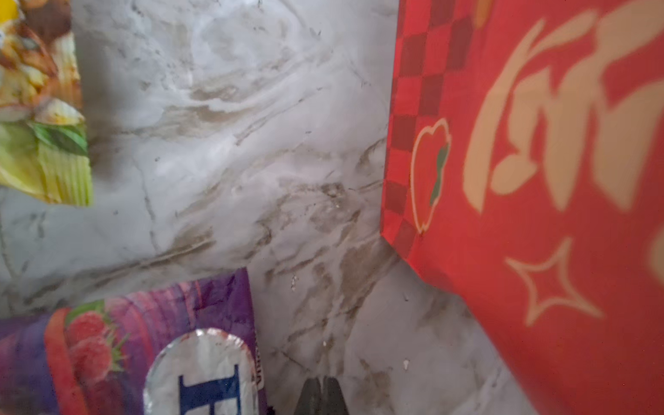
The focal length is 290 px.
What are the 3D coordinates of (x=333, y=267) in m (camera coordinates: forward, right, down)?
(0.131, 0.000, 0.026)

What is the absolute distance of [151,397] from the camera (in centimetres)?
8.7

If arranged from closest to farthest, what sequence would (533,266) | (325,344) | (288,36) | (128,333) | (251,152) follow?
(533,266) → (128,333) → (325,344) → (251,152) → (288,36)

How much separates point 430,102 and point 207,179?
0.101 meters

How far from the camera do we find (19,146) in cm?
9.8

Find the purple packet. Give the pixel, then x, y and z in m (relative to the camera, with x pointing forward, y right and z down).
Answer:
(97,376), at (0.092, -0.081, 0.054)

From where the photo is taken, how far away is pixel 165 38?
157 millimetres

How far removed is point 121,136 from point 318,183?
0.316ft

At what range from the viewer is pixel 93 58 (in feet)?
0.489

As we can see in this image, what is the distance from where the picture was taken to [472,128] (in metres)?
0.068

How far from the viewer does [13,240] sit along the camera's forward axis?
120 millimetres

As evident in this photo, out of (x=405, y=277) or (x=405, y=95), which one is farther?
(x=405, y=277)

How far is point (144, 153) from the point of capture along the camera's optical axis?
0.450ft

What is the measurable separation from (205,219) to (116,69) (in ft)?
0.290

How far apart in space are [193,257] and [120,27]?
123 millimetres

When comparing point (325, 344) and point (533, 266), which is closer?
point (533, 266)

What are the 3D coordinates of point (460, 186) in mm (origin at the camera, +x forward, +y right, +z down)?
(70, 30, -4)

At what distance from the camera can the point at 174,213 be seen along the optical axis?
130mm
